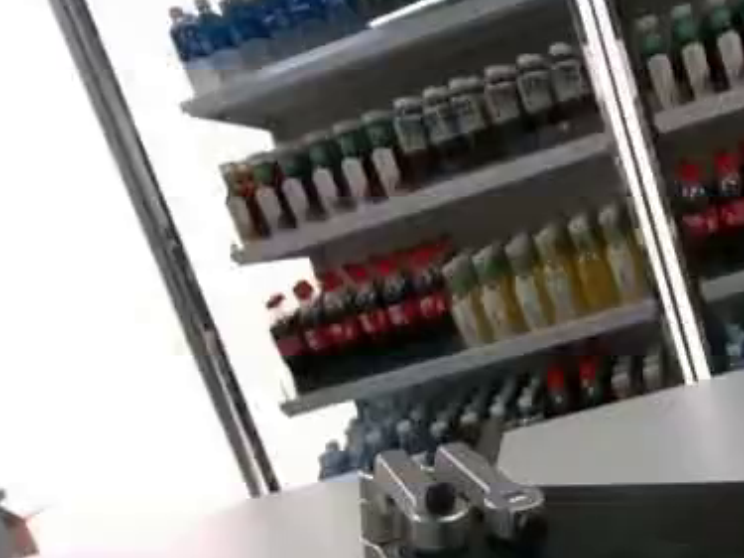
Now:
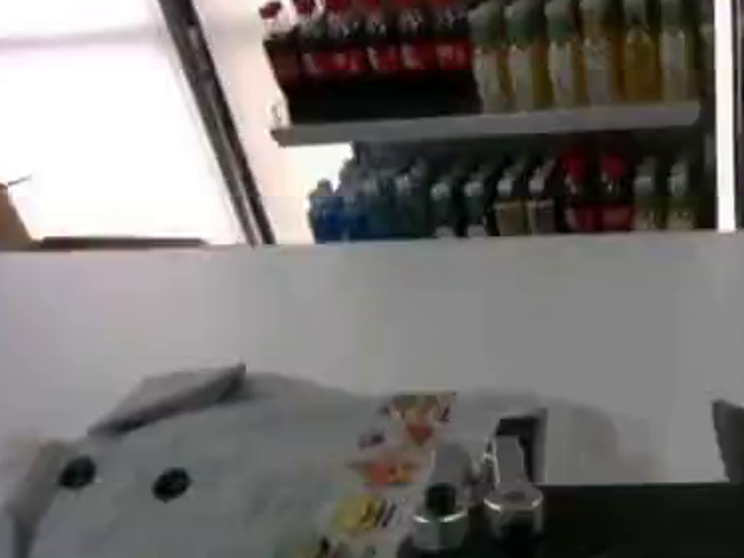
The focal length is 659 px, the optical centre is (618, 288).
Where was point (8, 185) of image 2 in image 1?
[29, 518]
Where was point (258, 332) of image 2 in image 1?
[274, 555]
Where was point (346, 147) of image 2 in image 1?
[349, 407]
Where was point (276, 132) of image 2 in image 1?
[285, 405]
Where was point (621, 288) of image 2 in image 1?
[572, 453]
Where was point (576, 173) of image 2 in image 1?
[559, 385]
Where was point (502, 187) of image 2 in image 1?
[495, 411]
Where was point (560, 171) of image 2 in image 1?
[545, 386]
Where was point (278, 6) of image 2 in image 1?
[281, 297]
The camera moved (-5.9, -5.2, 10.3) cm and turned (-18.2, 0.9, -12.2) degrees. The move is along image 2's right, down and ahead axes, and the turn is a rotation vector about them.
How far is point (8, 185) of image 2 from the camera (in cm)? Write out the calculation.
In image 1: (29, 518)
Lens distortion: too large to triangulate
Depth by eye ~ 234.0 cm
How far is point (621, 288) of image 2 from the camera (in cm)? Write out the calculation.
In image 1: (572, 453)
Lens distortion: small
With the camera's turn undone = (572, 453) rotated by (18.2, -0.9, 12.2) degrees = (552, 228)
Shift in x = 552 - 621 = -69 px
Pixels from centre = 552 - 618 = -66 px
Depth = (focal length * move right - pixels from centre * move ahead) / shift = (659 * (-5.9) - (-66) * 10.3) / (-69) = (-3888.1 - (-679.8)) / (-69) = -3208.3 / (-69) = 46.5 cm
